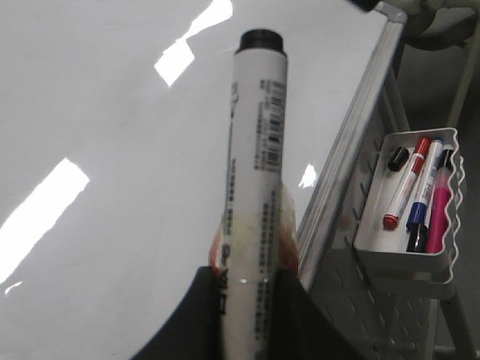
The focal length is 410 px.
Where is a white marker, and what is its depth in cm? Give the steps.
Position in the image: (247, 257)
Endpoints: (224, 212), (278, 217)
Span in pixels = √((278 - 224)² + (217 - 212)²) = 54 px
True span ≈ 1.3 cm
Distance = focal length · true span / span in pixels = 410 · 1.3 / 54 = 9.9 cm
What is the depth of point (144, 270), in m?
0.216
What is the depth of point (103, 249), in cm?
21.7
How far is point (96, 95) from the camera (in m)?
0.272
